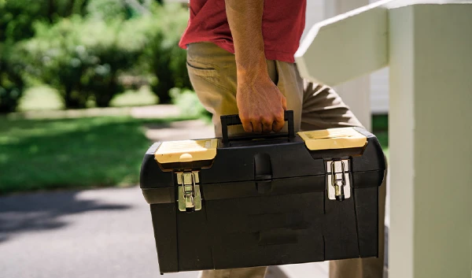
What's the spatial distance between the metal latch at 338,179 and the toolbox latch at 189,191? Round it. 0.3 meters
Depth to the toolbox at 263,198, please. Round it. 1.7 meters
How long do you think the toolbox at 263,198 is? Round it. 0.5 meters
Check whether the metal latch at 338,179 measures more than 0.018 meters from side to side. Answer yes or no. yes
